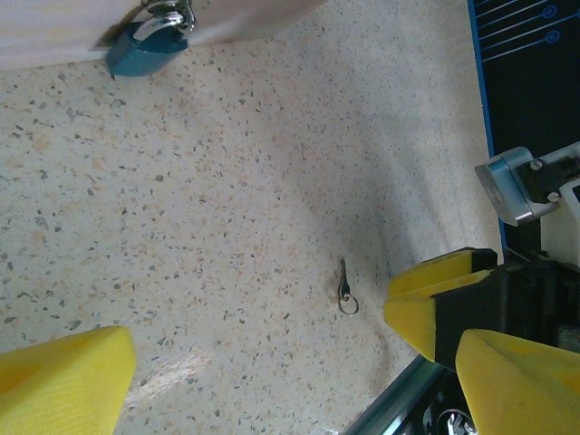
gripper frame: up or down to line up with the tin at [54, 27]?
In gripper coordinates, pointing straight at the tin at [54, 27] requires the gripper to move up.

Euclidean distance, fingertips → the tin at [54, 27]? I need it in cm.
The tin at [54, 27] lies roughly 11.8 centimeters from the fingertips.

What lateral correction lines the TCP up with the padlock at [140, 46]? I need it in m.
The horizontal offset in the image from the tool tip to the padlock at [140, 46] is 0.055 meters to the left.

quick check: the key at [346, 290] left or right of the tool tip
In this image, the key at [346, 290] sits on the gripper's right.

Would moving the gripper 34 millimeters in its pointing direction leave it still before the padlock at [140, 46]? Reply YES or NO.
YES

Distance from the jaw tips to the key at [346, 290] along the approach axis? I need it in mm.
The approach depth from the fingertips to the key at [346, 290] is about 140 millimeters.

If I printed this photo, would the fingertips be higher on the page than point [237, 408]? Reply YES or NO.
YES.

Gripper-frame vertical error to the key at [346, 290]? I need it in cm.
The up/down offset of the key at [346, 290] from the tool axis, in the end effector's frame, is 9.3 centimeters down.

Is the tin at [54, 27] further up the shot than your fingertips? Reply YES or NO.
YES.

